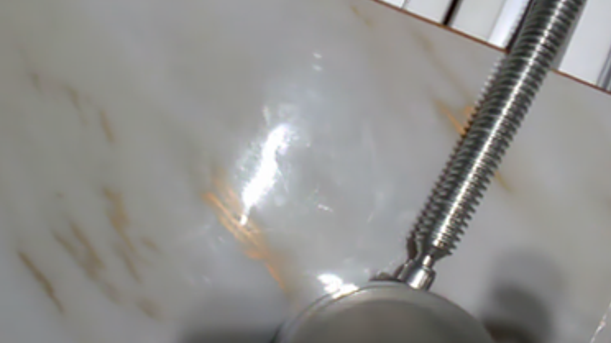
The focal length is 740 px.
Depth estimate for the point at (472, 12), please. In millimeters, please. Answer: 303 millimeters.
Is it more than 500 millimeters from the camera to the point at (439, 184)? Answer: No.
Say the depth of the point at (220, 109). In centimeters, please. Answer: 28.8 centimeters.
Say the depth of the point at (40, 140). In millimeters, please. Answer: 281 millimeters.
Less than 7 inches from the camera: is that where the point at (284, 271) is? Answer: No.
